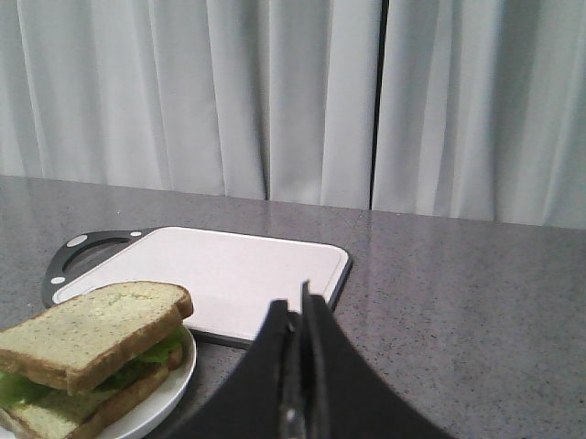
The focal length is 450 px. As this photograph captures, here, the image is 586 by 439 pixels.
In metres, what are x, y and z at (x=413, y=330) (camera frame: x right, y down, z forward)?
(0.123, 0.121, 0.452)

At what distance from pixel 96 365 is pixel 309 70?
1.941 ft

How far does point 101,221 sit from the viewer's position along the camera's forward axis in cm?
74.1

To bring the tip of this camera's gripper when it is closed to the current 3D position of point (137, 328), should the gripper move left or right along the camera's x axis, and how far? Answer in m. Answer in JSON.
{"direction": "left", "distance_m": 0.117}

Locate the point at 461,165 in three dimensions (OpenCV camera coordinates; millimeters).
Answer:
(273, -70, 723)

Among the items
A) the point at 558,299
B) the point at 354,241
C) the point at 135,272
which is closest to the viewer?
the point at 558,299

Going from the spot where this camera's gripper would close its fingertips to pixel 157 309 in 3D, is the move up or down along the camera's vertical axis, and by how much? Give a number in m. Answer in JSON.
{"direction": "down", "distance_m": 0.051}

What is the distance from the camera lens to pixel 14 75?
921 millimetres

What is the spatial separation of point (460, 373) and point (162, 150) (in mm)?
677

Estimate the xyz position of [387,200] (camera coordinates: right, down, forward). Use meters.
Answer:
(0.169, -0.014, 0.781)

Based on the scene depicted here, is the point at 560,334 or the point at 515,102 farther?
the point at 515,102

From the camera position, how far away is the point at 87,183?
3.141 ft

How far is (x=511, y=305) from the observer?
1.616 feet

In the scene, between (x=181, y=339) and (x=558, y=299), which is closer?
(x=181, y=339)

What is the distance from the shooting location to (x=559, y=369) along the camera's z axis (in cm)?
39.7

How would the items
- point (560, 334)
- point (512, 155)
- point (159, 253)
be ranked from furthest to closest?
1. point (512, 155)
2. point (159, 253)
3. point (560, 334)

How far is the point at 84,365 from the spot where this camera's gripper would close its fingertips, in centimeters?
23.5

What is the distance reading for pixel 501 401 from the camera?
361 mm

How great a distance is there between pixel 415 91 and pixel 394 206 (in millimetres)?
194

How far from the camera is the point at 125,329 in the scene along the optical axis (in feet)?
1.115

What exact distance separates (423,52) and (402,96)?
0.070 metres

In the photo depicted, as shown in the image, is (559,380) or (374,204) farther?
(374,204)

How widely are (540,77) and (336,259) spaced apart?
0.401m

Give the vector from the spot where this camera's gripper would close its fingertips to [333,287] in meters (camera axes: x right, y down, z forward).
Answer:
(0.047, 0.058, 0.401)

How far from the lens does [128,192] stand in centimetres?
89.2

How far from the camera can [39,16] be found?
847mm

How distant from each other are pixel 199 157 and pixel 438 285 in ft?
1.683
